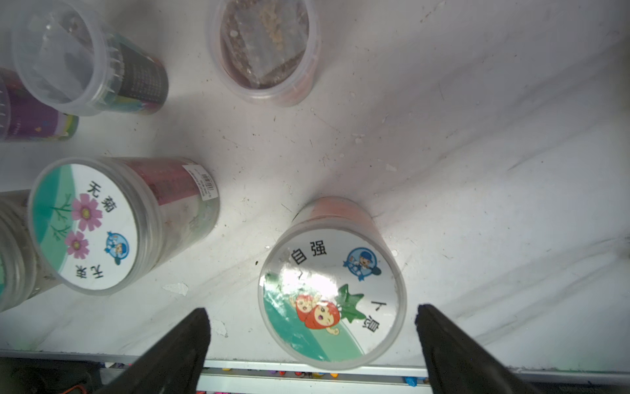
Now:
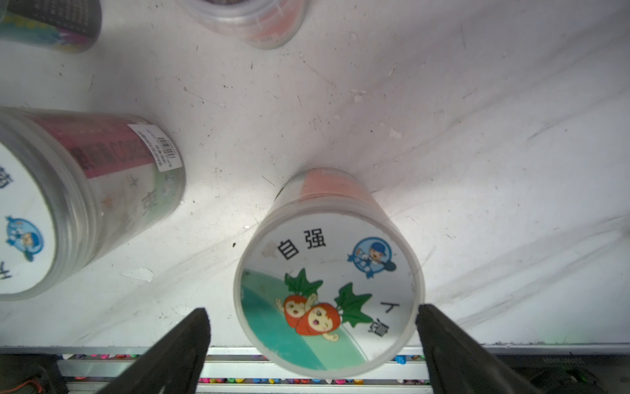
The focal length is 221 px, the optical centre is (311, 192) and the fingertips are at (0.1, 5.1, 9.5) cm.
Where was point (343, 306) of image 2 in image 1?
[342, 303]
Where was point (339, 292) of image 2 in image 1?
[338, 291]
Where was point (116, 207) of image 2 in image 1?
[174, 226]
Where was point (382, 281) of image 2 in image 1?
[371, 283]
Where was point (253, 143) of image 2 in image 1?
[274, 177]
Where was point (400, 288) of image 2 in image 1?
[386, 290]
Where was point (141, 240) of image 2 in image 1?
[181, 258]
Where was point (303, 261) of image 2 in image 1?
[310, 266]
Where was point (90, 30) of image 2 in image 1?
[160, 99]
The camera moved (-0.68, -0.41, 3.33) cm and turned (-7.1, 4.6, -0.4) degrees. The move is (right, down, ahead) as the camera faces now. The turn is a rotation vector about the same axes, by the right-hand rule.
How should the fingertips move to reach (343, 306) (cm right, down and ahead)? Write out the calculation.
Same point in image 1: (342, 303)
Lens distortion: small
Corrected for the turn = (342, 303) rotated by (7.1, -4.6, 0.4) degrees = (322, 270)
Parallax in y = 270 - 306 = -36 px
Pixels from centre = 270 - 192 = 78 px
Depth = (focal length * move down - pixels from centre * move ahead) / parallax = (221 * (-0.41) - 78 * 3.33) / (-36) = (-90.61 - 259.74) / (-36) = -350.35 / (-36) = 9.7 cm
Right of the camera ~ 1.4 cm
Down from the camera ~ 4.7 cm
From the fingertips = (right, down, depth) - fingertips = (1.4, 4.7, 9.7) - (0.1, 5.1, 9.5) = (1.3, -0.4, 0.2) cm
Is that point where the fingertips would close? yes
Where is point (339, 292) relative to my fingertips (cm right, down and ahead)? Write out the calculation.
Same point in image 1: (338, 291)
Lens distortion: small
Corrected for the turn = (338, 291) rotated by (7.1, -4.6, 0.4) degrees = (319, 259)
Parallax in y = 259 - 292 = -33 px
Pixels from centre = 259 - 192 = 67 px
Depth = (focal length * move down - pixels from centre * move ahead) / parallax = (221 * (-0.41) - 67 * 3.33) / (-33) = (-90.61 - 223.11) / (-33) = -313.72 / (-33) = 9.5 cm
Right of the camera ~ 1.2 cm
Down from the camera ~ 4.0 cm
From the fingertips = (right, down, depth) - fingertips = (1.2, 4.0, 9.5) - (0.1, 5.1, 9.5) = (1.1, -1.1, 0.0) cm
Is that point where the fingertips would close? yes
